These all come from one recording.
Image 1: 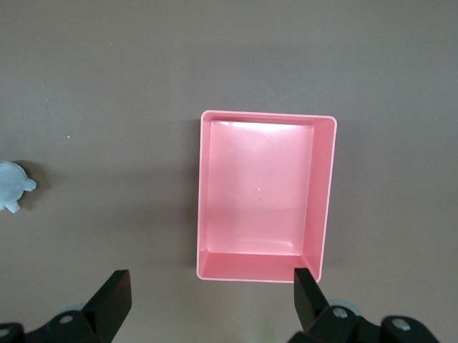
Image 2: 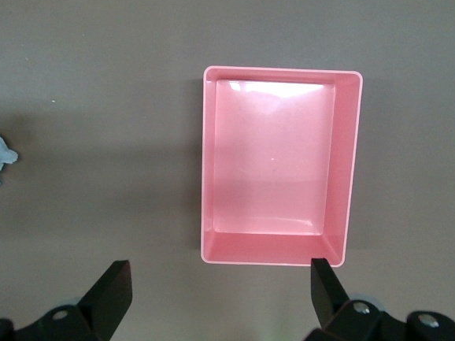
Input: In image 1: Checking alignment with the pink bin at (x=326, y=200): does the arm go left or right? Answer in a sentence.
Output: With the gripper as reference, the pink bin at (x=326, y=200) sits to the right.
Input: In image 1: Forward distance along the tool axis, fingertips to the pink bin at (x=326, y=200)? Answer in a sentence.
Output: The pink bin at (x=326, y=200) lies ahead of the gripper tips, along the gripper axis, by 347 mm.
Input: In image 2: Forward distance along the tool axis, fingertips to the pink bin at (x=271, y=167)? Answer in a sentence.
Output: The pink bin at (x=271, y=167) lies ahead of the gripper tips, along the gripper axis, by 417 mm.
